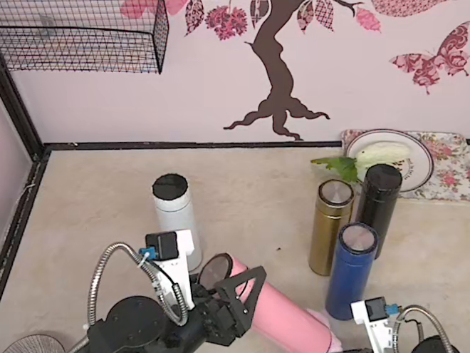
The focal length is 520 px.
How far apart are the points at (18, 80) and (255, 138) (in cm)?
53.9
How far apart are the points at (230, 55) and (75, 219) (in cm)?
48.1
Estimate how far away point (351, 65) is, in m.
1.135
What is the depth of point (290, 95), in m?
1.187
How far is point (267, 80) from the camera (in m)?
1.158
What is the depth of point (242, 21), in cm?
104.6
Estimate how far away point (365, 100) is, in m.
1.209
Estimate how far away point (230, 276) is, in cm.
62.0
